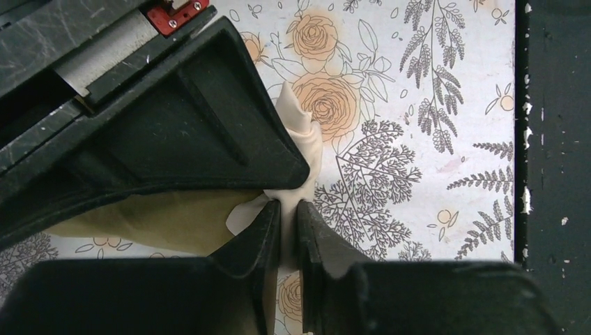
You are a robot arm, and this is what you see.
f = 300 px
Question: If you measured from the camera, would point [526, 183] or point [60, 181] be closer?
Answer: Point [60, 181].

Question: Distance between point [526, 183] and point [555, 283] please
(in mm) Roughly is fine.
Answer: 55 millimeters.

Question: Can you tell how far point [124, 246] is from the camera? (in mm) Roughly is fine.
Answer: 169 millimeters.

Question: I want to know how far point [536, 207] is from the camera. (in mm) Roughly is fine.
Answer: 162 millimeters.

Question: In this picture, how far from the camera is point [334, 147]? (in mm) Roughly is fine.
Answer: 168 millimeters.

